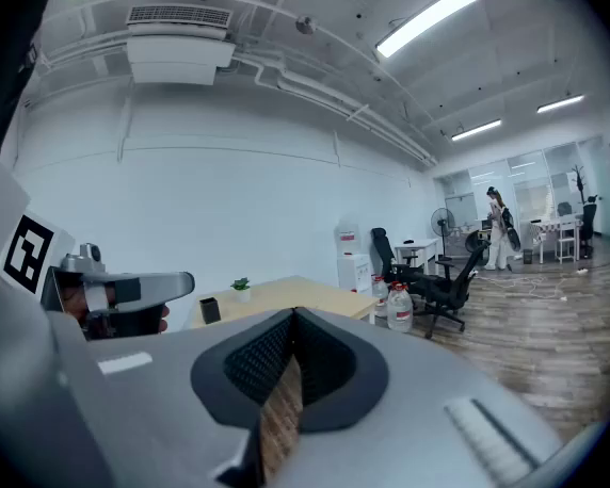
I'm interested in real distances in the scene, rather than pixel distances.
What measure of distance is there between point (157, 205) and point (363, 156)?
10.149 ft

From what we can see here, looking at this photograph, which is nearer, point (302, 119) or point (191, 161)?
point (191, 161)

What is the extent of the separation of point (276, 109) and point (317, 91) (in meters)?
0.590

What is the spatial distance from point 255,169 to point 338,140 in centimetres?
157.1

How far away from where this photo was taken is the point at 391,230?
294.6cm

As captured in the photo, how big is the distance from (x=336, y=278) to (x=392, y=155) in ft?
10.772

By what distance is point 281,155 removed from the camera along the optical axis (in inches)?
68.45

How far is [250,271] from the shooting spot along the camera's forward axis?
1529 millimetres

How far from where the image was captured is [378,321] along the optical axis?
1968 mm

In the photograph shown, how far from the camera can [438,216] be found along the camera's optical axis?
395.5 cm

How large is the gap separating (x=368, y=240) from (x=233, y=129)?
2.440 meters

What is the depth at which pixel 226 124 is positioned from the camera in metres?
1.390

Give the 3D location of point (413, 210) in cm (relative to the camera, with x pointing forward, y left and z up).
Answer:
(361.7, -273.4, 80.0)

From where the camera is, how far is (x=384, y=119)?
1980 mm

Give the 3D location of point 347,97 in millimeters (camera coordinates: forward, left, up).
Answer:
(1533, -563, 1813)

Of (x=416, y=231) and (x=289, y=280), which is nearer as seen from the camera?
(x=289, y=280)

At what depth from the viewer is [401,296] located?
1604mm

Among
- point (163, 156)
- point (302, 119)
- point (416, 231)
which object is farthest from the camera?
point (416, 231)

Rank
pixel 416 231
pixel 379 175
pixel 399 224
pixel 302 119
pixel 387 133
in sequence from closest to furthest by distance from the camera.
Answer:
1. pixel 302 119
2. pixel 387 133
3. pixel 379 175
4. pixel 399 224
5. pixel 416 231

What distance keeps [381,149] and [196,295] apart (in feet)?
13.247

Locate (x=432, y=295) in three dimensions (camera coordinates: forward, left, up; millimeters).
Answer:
(1416, -1312, -549)

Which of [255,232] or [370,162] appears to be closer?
[255,232]

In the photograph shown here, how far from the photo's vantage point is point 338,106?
65.88 inches
